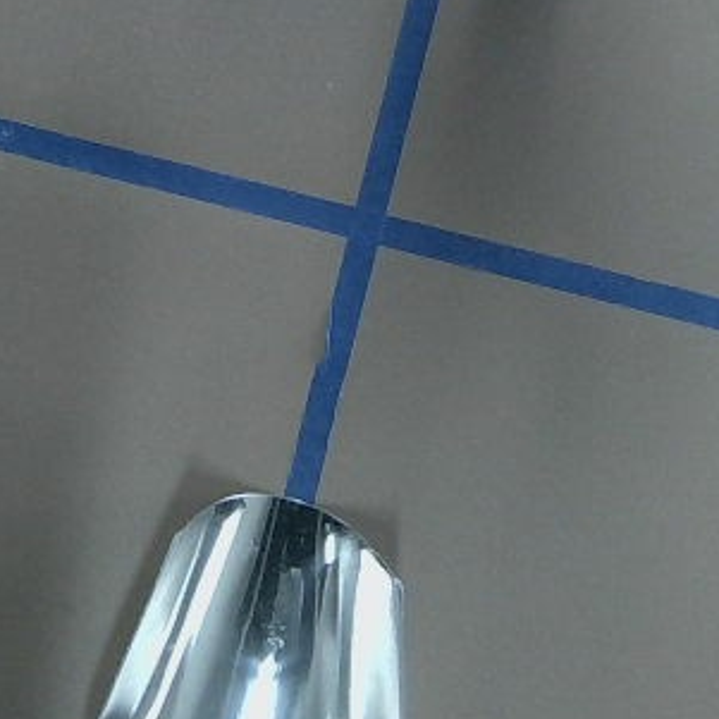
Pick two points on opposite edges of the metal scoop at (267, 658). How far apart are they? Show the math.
True span ~ 8.1 cm
Endpoints: (125, 658), (397, 658)
Span in the image = 397 - 125 = 272 px
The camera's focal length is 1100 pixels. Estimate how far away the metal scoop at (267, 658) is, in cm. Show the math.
Distance = focal length * true span / span in the image = 1100 * 8.1 / 272 = 32.8 cm
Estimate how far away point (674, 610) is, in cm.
34.6
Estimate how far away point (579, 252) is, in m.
0.35
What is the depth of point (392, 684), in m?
0.33
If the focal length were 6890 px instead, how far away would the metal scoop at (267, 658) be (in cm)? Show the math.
Distance = focal length * true span / span in the image = 6890 * 8.1 / 272 = 205.2 cm
